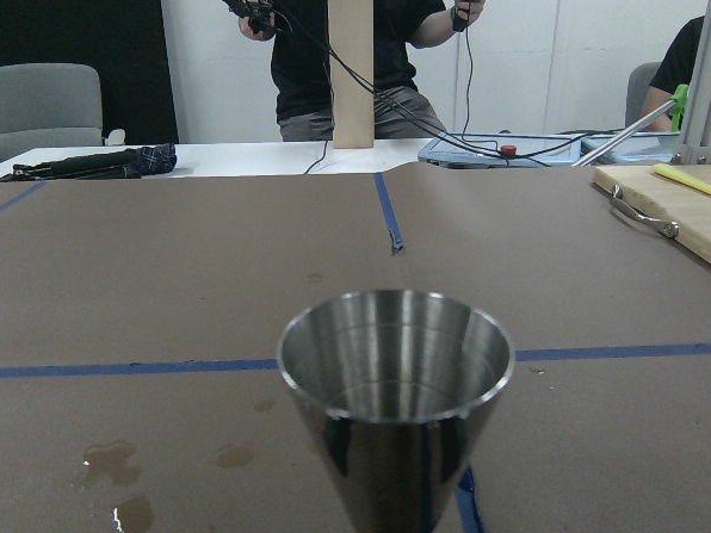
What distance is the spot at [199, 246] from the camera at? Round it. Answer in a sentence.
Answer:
From where the picture was taken, the spot at [199, 246] is about 19 inches away.
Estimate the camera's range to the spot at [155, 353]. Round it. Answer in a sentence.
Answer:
In this image, the depth of the spot at [155, 353] is roughly 13 inches.
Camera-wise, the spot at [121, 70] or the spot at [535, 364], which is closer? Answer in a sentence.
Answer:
In the depth comparison of the spot at [121, 70] and the spot at [535, 364], the closer one is the spot at [535, 364].
